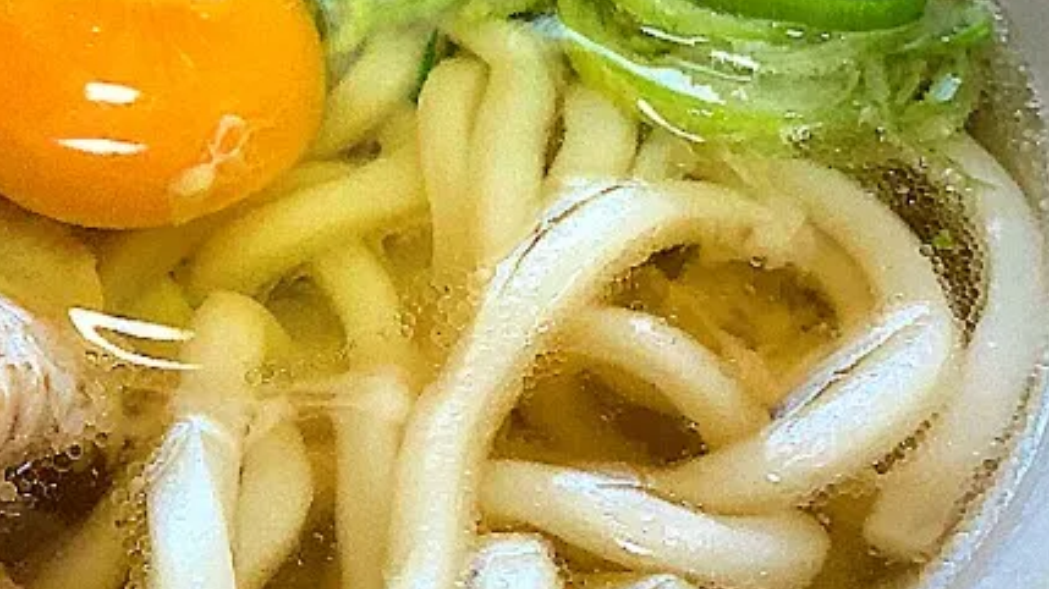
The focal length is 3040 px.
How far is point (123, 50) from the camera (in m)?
0.32
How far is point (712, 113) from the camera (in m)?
0.32
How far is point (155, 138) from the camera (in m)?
0.31
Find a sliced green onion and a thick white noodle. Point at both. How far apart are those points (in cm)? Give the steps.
Sliced green onion: at (703, 76), depth ≈ 31.8 cm
Thick white noodle: at (446, 504), depth ≈ 28.5 cm
Offset across the image ≈ 5.1 cm
Depth offset = 31.8 - 28.5 = 3.3 cm
Total distance = sqrt(offset across the image^2 + depth offset^2) = sqrt(5.1^2 + 3.3^2) = 6.1 cm
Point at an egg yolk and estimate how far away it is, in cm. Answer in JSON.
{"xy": [123, 62], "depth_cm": 31.4}
